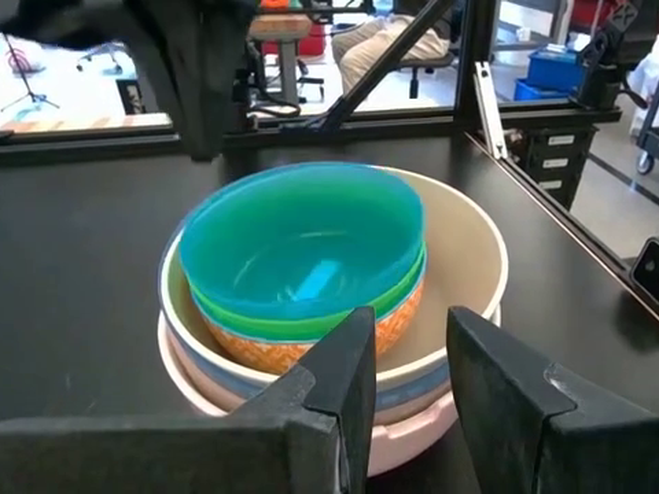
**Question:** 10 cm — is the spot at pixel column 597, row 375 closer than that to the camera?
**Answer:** no

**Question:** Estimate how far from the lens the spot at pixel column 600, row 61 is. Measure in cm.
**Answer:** 68.0 cm

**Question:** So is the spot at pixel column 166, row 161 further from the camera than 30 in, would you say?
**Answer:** no

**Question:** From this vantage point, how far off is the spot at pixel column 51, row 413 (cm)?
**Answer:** 29.8 cm

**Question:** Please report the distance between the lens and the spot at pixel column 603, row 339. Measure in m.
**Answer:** 0.320 m

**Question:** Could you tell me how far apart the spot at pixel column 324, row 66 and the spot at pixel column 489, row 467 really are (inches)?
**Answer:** 131.6 in

